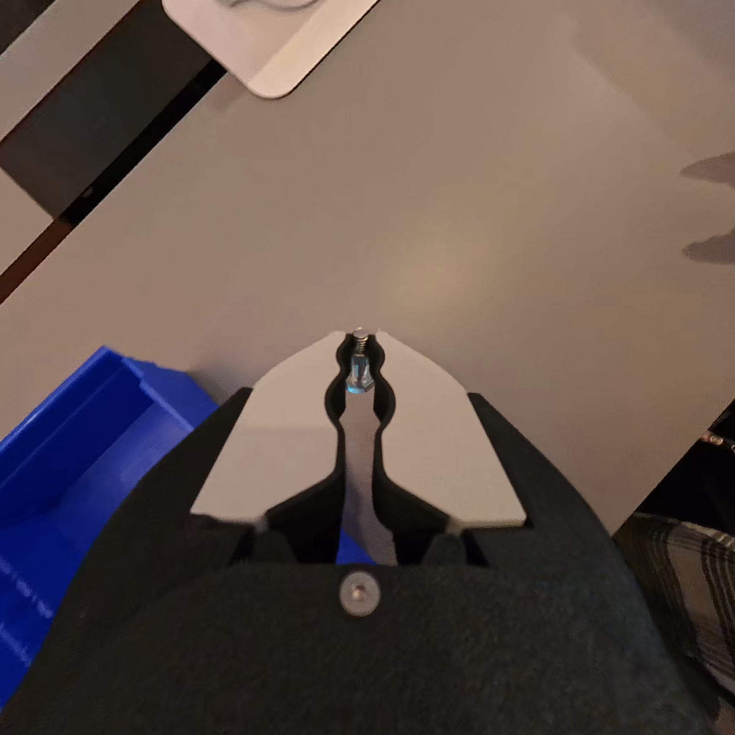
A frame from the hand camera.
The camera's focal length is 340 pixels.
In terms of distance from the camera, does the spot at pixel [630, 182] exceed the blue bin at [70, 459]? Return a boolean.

true

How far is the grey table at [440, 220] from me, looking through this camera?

around 32.8 centimetres

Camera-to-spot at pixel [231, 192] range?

around 32.7 centimetres

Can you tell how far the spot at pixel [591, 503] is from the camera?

around 32.4 centimetres

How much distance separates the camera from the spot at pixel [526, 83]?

around 33.0 centimetres

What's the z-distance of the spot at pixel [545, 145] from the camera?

around 32.9 centimetres

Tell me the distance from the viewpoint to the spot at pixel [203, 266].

around 32.6 centimetres

